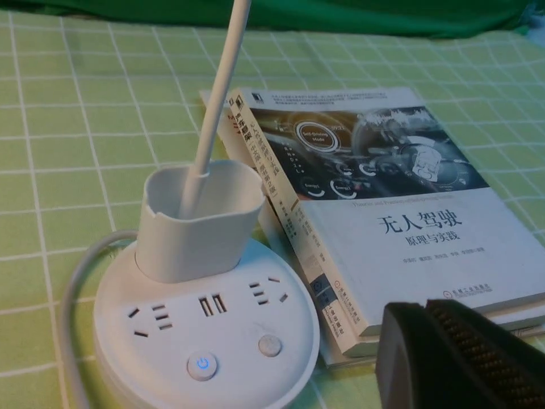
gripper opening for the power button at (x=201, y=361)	1.6 cm
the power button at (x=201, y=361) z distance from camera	27.0 cm
